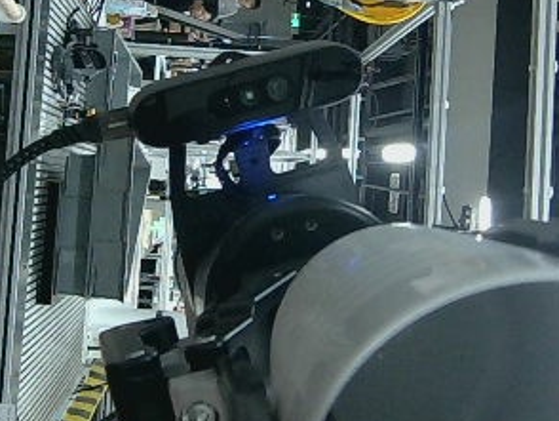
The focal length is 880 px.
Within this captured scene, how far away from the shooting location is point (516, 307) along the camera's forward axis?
20.1 centimetres

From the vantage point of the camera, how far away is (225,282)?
0.30m

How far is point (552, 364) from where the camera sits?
0.19 metres

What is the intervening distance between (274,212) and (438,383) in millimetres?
100

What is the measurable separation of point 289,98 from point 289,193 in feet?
0.12

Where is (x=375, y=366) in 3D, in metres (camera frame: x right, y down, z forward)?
(0.022, 0.035, 0.208)

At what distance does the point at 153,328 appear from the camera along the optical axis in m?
0.27

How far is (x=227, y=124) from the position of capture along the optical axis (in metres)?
0.31

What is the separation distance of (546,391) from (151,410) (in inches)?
3.59

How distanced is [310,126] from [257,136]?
0.075 feet

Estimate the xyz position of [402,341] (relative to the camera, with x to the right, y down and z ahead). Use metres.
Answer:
(0.028, 0.030, 0.209)

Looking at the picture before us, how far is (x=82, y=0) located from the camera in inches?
84.96

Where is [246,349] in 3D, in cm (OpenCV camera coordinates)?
(-0.9, 3.5, 22.7)

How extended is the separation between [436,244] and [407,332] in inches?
1.41

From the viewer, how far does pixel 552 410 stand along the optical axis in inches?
7.60

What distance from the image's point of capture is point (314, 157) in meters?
0.35

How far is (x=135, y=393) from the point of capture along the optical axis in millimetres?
220
